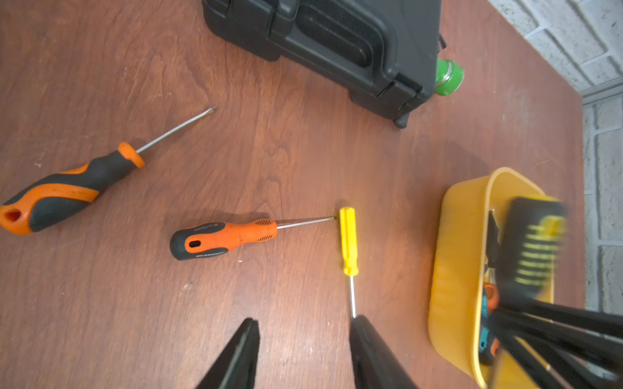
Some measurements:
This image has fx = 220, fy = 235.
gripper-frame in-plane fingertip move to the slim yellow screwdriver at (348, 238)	right: 1.8 inches and down: 2.1 inches
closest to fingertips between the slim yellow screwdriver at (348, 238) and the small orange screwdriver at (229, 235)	small orange screwdriver
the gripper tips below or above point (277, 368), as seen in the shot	above
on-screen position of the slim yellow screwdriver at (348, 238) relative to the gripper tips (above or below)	above
